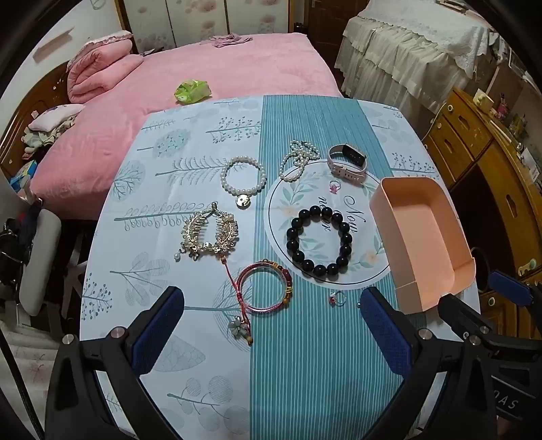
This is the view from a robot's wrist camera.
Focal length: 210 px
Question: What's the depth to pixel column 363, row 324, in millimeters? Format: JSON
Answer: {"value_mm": 212}

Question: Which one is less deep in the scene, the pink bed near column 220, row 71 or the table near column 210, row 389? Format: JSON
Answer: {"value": "table"}

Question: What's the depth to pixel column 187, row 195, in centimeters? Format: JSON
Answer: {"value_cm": 29.7}

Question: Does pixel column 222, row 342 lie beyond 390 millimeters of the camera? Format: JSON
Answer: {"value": false}

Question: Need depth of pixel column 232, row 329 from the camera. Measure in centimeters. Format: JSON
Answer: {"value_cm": 21.4}

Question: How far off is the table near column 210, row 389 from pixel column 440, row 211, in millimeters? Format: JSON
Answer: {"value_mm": 411}

